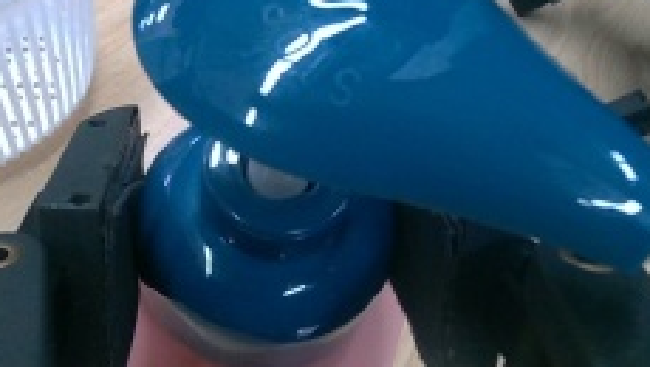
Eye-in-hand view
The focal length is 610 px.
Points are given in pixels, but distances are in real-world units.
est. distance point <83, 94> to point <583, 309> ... 25.9cm
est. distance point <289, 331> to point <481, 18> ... 4.7cm
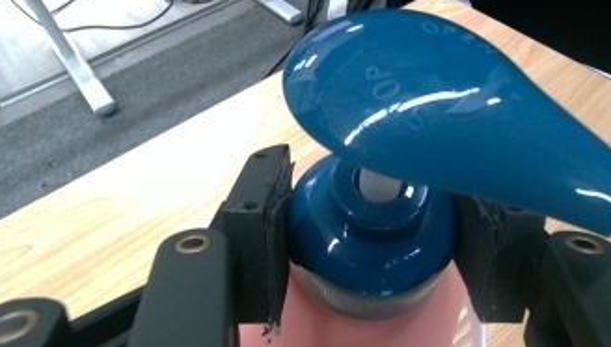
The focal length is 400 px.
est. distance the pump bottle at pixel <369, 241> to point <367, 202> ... 0.8cm
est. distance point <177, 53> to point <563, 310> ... 163.4cm
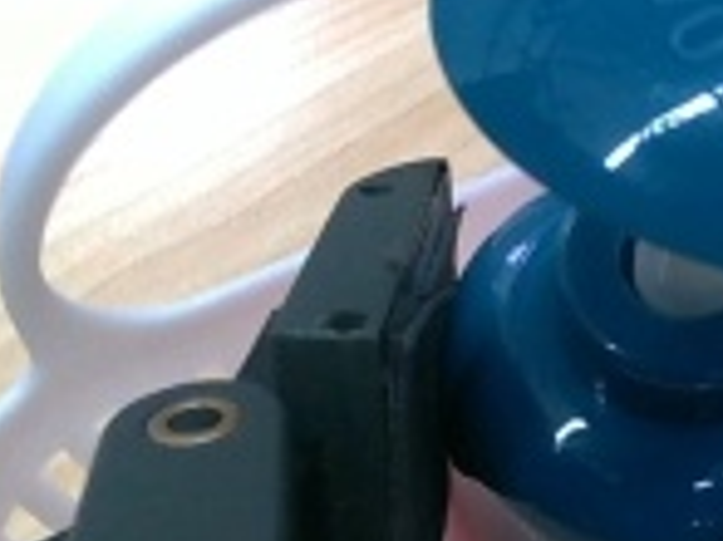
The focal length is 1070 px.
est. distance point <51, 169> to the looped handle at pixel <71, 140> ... 0.4cm
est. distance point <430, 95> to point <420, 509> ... 20.8cm
